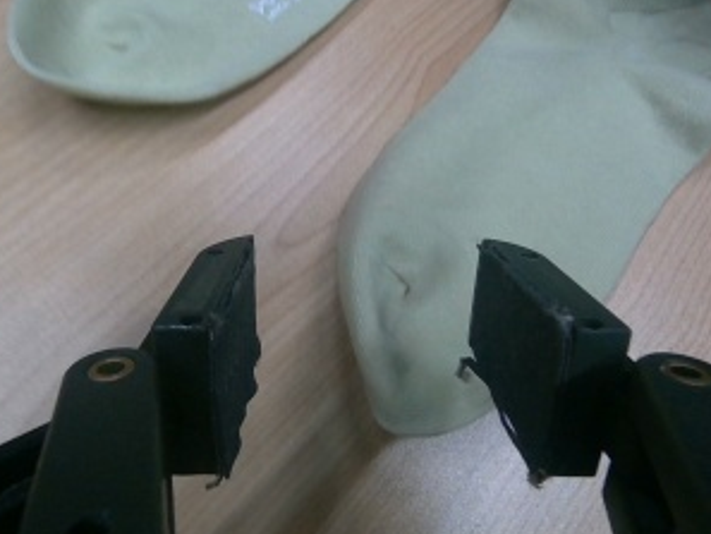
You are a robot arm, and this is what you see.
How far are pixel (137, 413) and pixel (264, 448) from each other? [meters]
0.060 m
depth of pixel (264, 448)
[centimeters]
11.5 cm
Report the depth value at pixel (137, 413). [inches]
2.3 in
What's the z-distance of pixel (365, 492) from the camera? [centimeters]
11.5 cm
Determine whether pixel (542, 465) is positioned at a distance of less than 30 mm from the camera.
no
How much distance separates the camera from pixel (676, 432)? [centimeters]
6.0 cm
